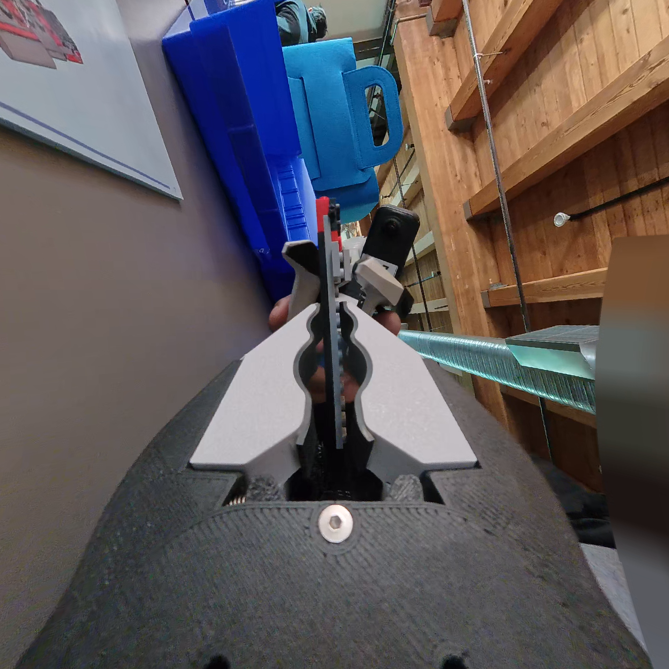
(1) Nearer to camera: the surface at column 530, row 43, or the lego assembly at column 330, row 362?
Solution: the lego assembly at column 330, row 362
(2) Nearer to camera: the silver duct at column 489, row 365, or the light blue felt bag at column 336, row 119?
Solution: the light blue felt bag
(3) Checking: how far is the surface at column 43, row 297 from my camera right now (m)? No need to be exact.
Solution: 0.07m
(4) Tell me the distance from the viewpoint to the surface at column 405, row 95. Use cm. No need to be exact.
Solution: 400cm
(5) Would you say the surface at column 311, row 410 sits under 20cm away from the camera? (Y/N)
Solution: Y
